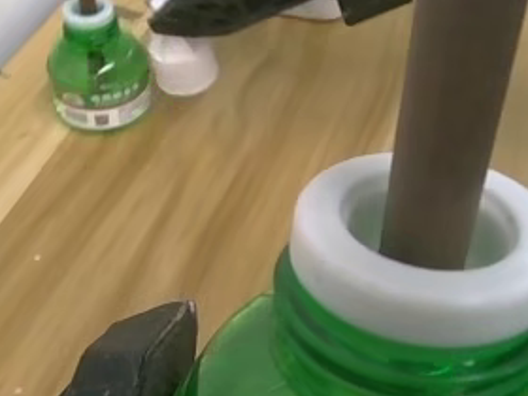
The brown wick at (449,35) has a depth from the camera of 2 inches.
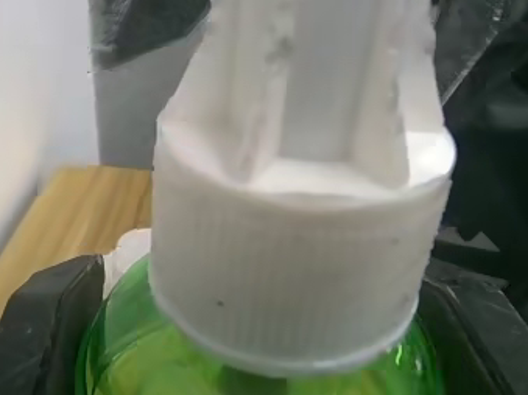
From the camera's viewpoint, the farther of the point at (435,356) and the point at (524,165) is the point at (524,165).
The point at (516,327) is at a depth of 3 inches.
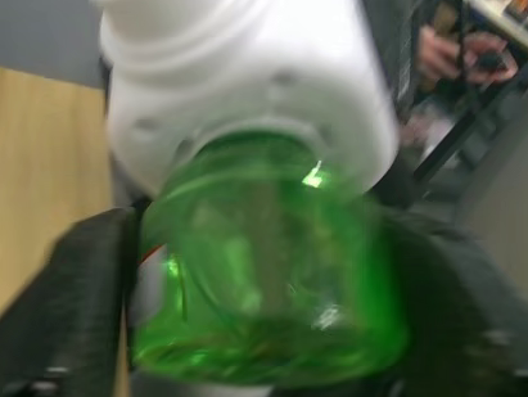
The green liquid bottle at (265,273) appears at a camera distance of 3 inches.
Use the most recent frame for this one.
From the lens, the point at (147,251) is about 3 inches away.
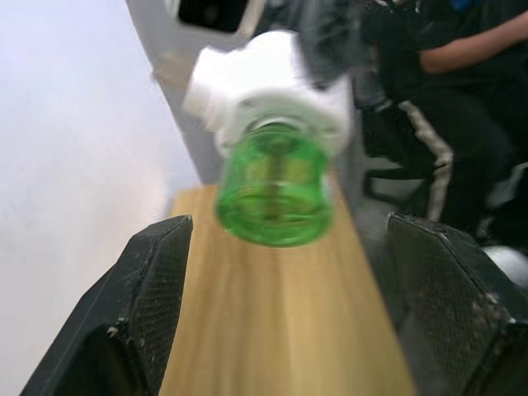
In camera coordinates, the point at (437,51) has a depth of 36 inches.
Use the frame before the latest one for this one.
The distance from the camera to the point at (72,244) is 3 inches.
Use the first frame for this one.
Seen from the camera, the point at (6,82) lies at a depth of 14 inches.
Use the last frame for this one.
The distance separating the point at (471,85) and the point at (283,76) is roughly 42 inches.
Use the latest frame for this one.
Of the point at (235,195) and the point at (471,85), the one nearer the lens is the point at (235,195).
